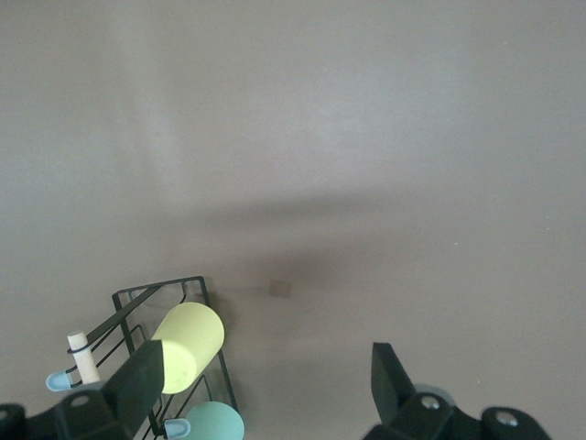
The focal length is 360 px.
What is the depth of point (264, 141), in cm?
45.3
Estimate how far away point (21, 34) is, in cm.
45.0
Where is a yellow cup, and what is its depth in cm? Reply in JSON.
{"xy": [189, 332], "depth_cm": 37.6}
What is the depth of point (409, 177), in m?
0.448
